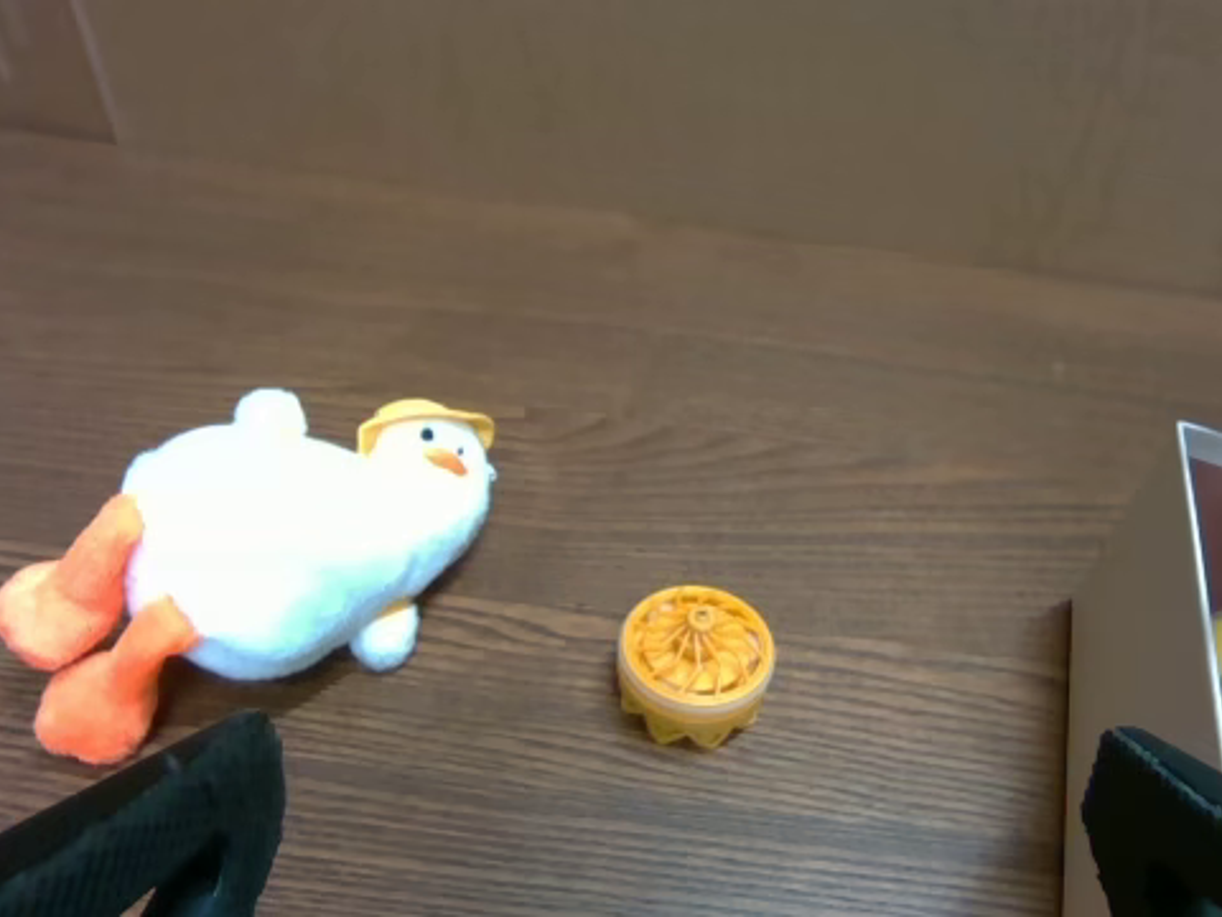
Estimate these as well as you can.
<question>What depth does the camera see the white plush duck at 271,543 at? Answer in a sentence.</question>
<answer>The camera's distance to the white plush duck at 271,543 comes out to 23.6 centimetres.</answer>
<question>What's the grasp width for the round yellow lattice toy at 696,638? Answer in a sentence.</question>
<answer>The true width of the round yellow lattice toy at 696,638 is 4.8 centimetres.</answer>
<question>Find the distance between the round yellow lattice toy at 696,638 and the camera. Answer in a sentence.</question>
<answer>The depth of the round yellow lattice toy at 696,638 is 27.4 centimetres.</answer>
